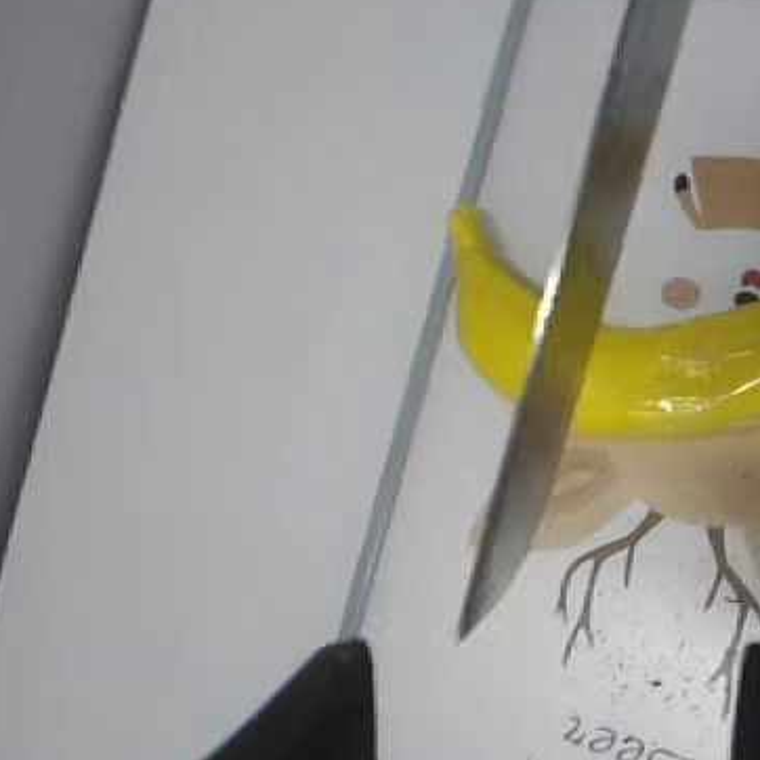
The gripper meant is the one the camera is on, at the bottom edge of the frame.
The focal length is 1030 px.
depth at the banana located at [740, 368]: 29.5 cm
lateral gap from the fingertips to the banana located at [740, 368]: 5.6 cm to the right
